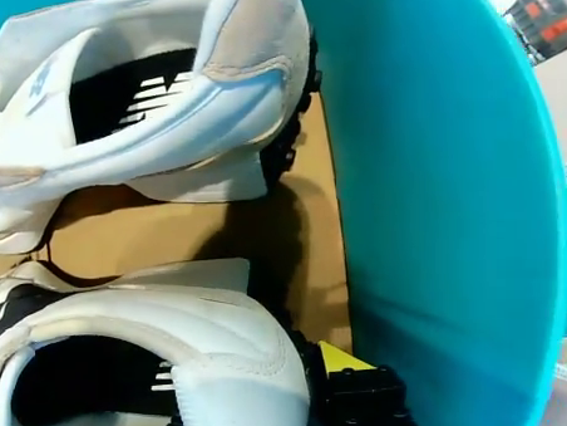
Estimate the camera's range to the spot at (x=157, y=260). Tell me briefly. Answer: It's about 0.146 metres away.
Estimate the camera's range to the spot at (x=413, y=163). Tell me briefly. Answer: It's about 0.092 metres away.
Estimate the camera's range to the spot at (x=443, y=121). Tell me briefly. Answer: It's about 0.071 metres away.
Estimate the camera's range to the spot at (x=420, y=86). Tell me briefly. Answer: It's about 0.078 metres away.
